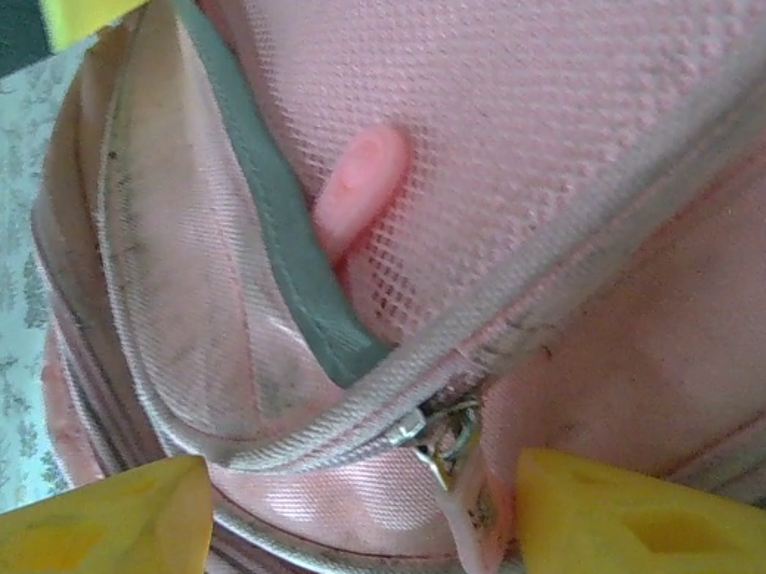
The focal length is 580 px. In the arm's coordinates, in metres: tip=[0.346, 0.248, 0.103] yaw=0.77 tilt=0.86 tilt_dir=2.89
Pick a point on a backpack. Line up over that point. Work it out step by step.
Backpack: at (594, 211)
Spot straight below the gripper: (382, 478)
Offset right in the image ≈ 0.042 m
Offset up in the image ≈ 0.035 m
Image right, in the arm's axes = (cos(yaw), sin(yaw)) = (cos(0.77), sin(0.77)) = (0.718, 0.696)
Image up, in the arm's axes = (-sin(yaw), cos(yaw)) = (-0.696, 0.718)
Move = offset right · image right + offset up · image up = 0.042 · (0.718, 0.696) + 0.035 · (-0.696, 0.718) = (0.006, 0.054) m
Goal = tip + move = (0.346, 0.248) + (0.006, 0.054) = (0.352, 0.302) m
Distance to move = √(0.006² + 0.054²) = 0.054 m
Lined up to begin with (within 0.02 m)? 0.054 ≥ 0.02, so no
